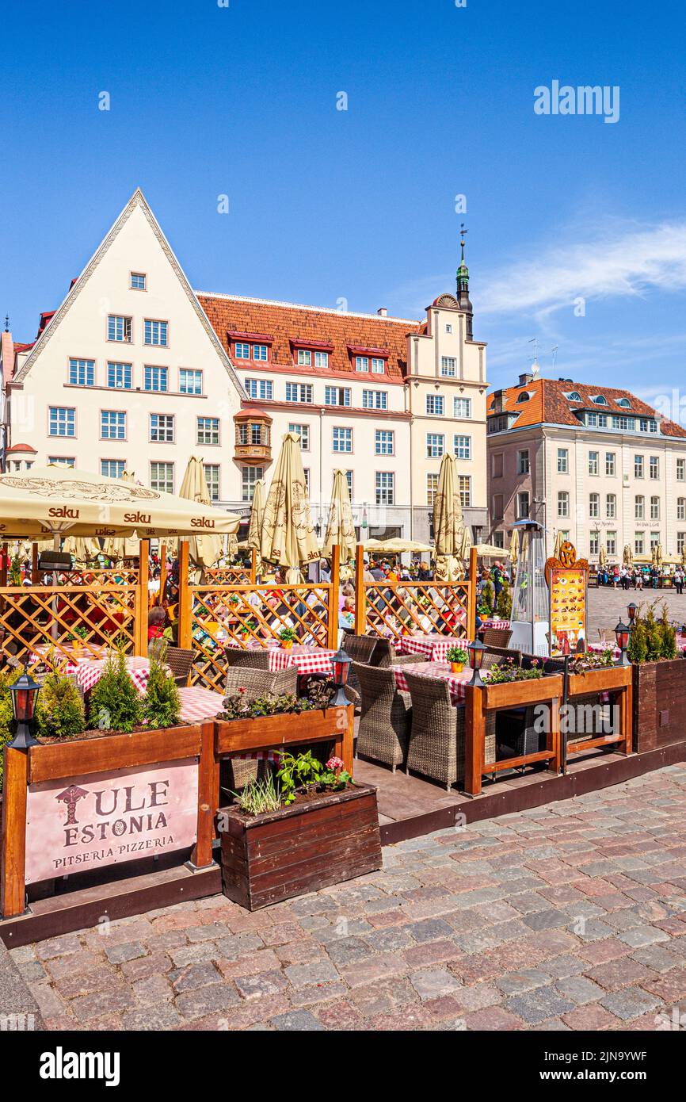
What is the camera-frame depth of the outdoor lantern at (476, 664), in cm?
632.8
